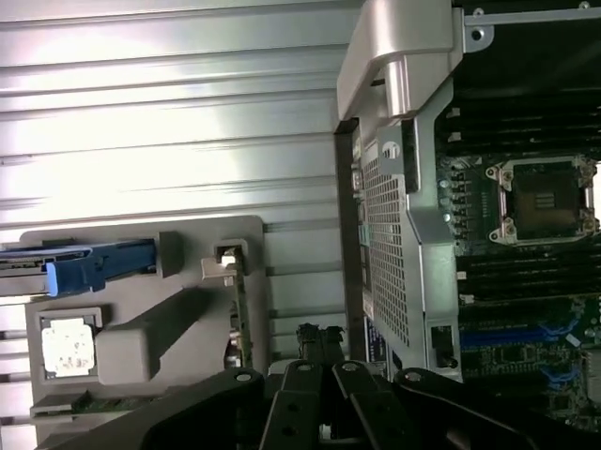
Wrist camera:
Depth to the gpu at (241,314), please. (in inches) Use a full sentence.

Relative to the camera, the gpu at (241,314) sits at a depth of 10.2 in.

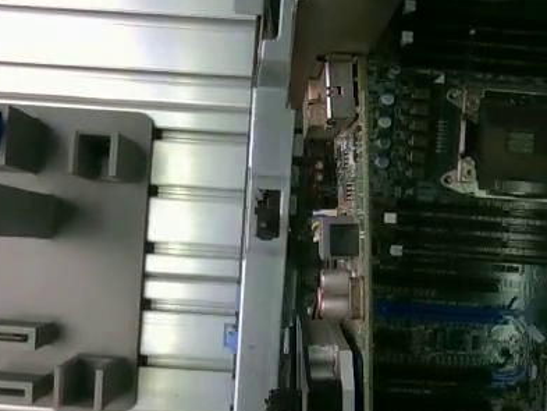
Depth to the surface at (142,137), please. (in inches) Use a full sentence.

Relative to the camera, the surface at (142,137) sits at a depth of 15.3 in.

